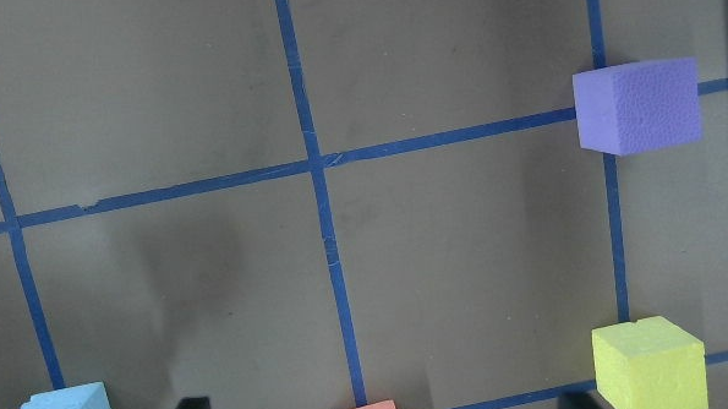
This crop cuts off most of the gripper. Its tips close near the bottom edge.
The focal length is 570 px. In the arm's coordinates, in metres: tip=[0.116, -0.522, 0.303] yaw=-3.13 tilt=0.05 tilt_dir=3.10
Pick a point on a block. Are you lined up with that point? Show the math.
Block: at (650, 364)
Spot straight below the gripper: (337, 231)
Offset right in the image ≈ 0.235 m
Offset up in the image ≈ -0.102 m
Image right, in the arm's axes = (cos(yaw), sin(yaw)) = (cos(-3.13), sin(-3.13)) = (-1.000, -0.012)
Image up, in the arm's axes = (-sin(yaw), cos(yaw)) = (0.012, -1.000)
Move = offset right × image right + offset up × image up = 0.235 × (-1.000, -0.012) + (-0.102) × (0.012, -1.000) = (-0.236, 0.099) m
Goal = tip + move = (0.116, -0.522) + (-0.236, 0.099) = (-0.120, -0.423) m
Distance to move = √((-0.236)² + 0.099²) = 0.256 m
Lined up (within 0.02 m)? 0.256 ≥ 0.02, so no
